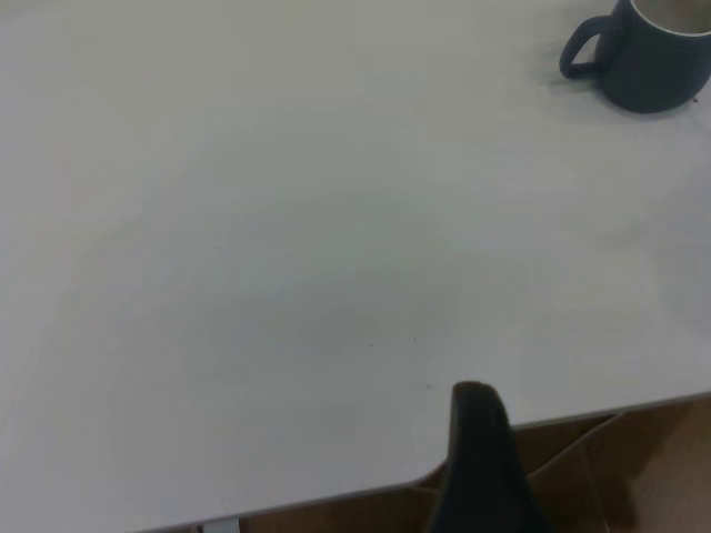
> Which is further off, the surface at column 600, row 350 or the surface at column 581, row 436? Use a full sentence.
When the surface at column 600, row 350 and the surface at column 581, row 436 are compared by camera distance, the farther is the surface at column 581, row 436.
> What distance is the surface at column 309, row 137 from the camera at? Use a full sentence.
The depth of the surface at column 309, row 137 is 571 mm.
> What's the camera's distance to the counter @ column 278, row 278? Tell me briefly.
The counter @ column 278, row 278 sits 516 mm from the camera.
> What's the camera's distance to the surface at column 157, row 182? Use a full sentence.
The distance from the camera to the surface at column 157, row 182 is 552 mm.
> Would you say the surface at column 398, row 350 lies more than 370 mm from where the camera is?
Yep
